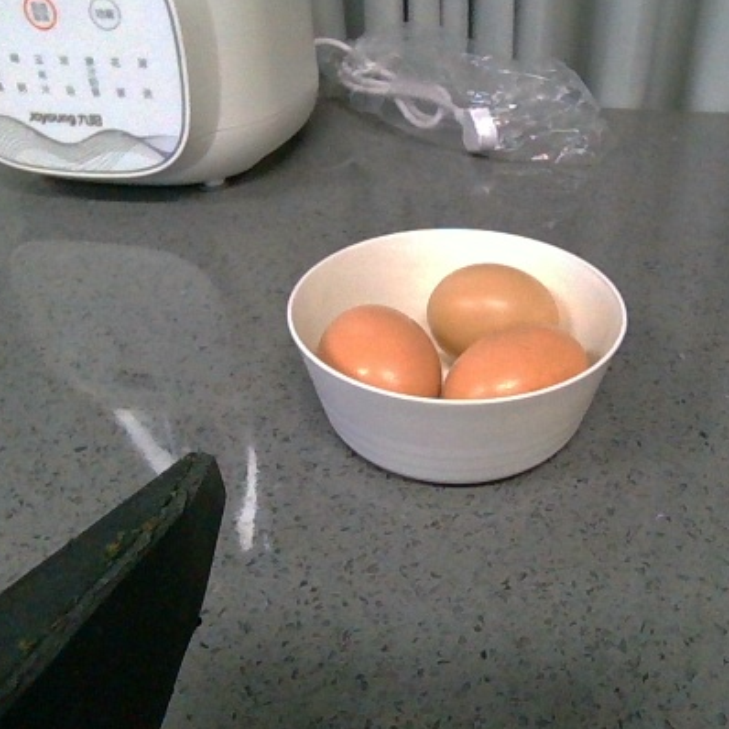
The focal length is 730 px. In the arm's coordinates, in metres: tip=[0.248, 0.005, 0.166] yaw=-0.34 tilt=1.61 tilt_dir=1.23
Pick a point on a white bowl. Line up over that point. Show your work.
White bowl: at (427, 440)
Spot straight below the gripper: below the picture
Error right in the picture ≈ -0.015 m
Error up in the picture ≈ 0.102 m
Picture right, in the arm's axes = (cos(yaw), sin(yaw)) = (cos(-0.34), sin(-0.34)) = (0.943, -0.333)
Picture up, in the arm's axes = (-sin(yaw), cos(yaw)) = (0.333, 0.943)
Move = error right × picture right + error up × picture up = -0.015 × (0.943, -0.333) + 0.102 × (0.333, 0.943) = (0.020, 0.101) m
New position = tip + move = (0.248, 0.005) + (0.020, 0.101) = (0.268, 0.106) m
Distance to move = √(0.020² + 0.101²) = 0.103 m
Lined up before the move (within 0.02 m)? 0.103 ≥ 0.02, so no
